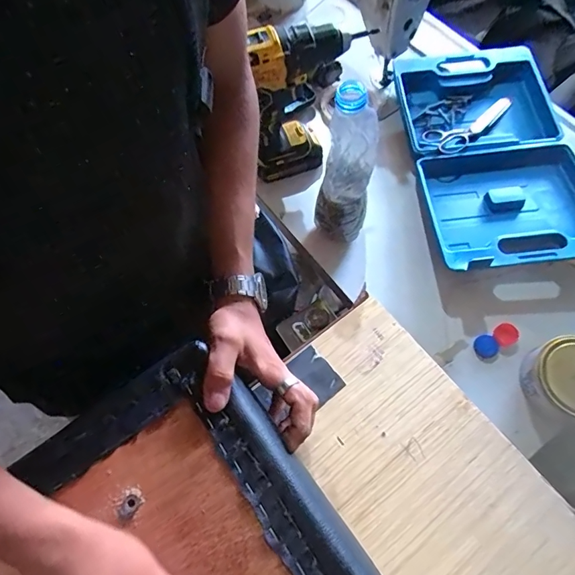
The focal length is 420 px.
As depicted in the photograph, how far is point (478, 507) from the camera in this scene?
0.41 metres

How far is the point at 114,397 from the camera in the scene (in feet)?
1.18

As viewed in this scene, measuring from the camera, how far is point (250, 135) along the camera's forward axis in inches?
15.99

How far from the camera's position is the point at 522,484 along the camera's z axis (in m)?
0.42

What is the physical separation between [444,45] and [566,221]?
426 mm

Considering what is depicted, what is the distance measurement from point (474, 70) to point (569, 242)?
0.38 meters

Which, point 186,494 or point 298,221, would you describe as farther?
point 298,221

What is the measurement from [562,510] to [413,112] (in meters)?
0.64

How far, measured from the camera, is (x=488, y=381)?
1.833 ft

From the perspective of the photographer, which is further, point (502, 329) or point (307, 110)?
point (307, 110)

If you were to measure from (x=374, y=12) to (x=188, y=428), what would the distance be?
654 mm

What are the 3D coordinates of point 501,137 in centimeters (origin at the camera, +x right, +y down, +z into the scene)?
(35.9, -25.2, 70.0)

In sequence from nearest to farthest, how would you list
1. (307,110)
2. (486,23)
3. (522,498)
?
1. (522,498)
2. (307,110)
3. (486,23)

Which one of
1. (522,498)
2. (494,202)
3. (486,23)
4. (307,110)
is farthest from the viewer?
(486,23)

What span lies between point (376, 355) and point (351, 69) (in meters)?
0.56

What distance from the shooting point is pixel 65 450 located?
34.3 cm

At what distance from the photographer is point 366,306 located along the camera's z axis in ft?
1.67

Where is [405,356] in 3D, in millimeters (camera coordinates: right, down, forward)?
(136, 80, 481)

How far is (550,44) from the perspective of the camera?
40.16 inches

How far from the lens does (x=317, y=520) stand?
320mm

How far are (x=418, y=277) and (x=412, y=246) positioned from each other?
5.1 cm

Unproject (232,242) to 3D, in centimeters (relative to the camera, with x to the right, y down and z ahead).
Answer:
(-5.3, -4.4, 40.6)
